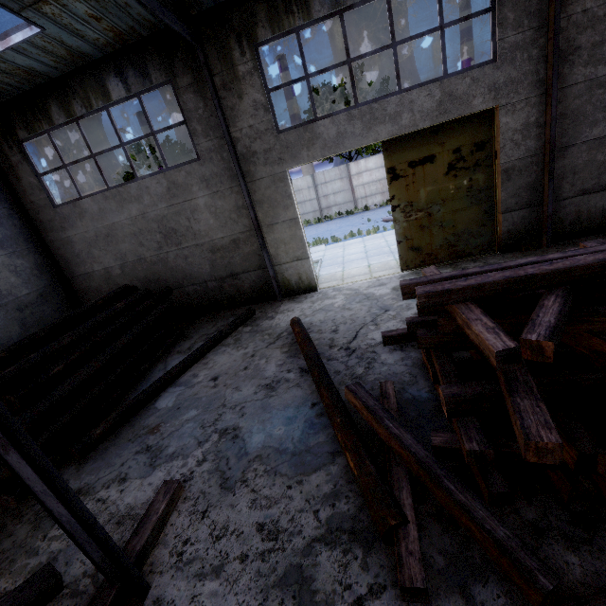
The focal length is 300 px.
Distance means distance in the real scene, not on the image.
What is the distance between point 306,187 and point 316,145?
17140 mm

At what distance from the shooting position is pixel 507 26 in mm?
6930

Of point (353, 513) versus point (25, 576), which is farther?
point (25, 576)

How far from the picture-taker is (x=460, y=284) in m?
3.75

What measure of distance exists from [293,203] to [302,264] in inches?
76.2

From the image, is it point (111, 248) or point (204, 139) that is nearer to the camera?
point (204, 139)

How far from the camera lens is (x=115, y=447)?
561cm

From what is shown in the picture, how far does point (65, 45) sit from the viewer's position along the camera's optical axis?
750 cm

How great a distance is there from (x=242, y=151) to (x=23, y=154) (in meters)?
7.18

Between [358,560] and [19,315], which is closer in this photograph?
[358,560]

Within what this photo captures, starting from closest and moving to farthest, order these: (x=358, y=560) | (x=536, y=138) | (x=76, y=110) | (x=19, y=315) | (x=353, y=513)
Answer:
(x=358, y=560), (x=353, y=513), (x=536, y=138), (x=76, y=110), (x=19, y=315)

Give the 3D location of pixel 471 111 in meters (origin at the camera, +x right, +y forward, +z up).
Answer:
(4.25, 7.66, 4.84)

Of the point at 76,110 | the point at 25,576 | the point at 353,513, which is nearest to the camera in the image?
the point at 353,513

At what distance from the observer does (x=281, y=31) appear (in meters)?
7.49

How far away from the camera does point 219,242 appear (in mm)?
9953

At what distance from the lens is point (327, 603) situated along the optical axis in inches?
109

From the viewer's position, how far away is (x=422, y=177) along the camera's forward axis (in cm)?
859

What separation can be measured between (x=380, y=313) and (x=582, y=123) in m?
6.83

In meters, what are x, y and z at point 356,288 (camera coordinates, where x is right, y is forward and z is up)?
(1.69, 9.55, 0.46)

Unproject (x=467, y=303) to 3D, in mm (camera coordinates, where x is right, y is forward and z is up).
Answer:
(2048, 3777, -6)

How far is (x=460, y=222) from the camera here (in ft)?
29.3

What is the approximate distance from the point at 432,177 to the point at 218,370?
7.77 meters

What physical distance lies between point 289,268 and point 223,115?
470 cm
